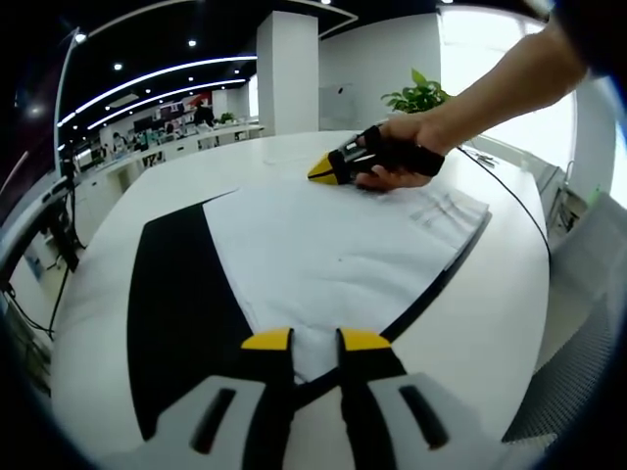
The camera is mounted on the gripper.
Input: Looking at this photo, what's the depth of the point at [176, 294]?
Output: 146 millimeters
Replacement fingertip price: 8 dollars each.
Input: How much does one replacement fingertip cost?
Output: 8 dollars
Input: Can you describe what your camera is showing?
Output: A hand holding a black tool with a yellow tip reaches over a white table where a white sheet of material lies partly over a black one, with an office in the background.
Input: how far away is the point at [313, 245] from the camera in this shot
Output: 196 millimeters
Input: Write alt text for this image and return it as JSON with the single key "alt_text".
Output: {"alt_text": "Wide-angle gripper view of a hand with a black and yellow tool over white and black sheets of material on a white table in an office"}
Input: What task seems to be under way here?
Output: Someone seems to be handling or arranging a white sheet of material on the table.
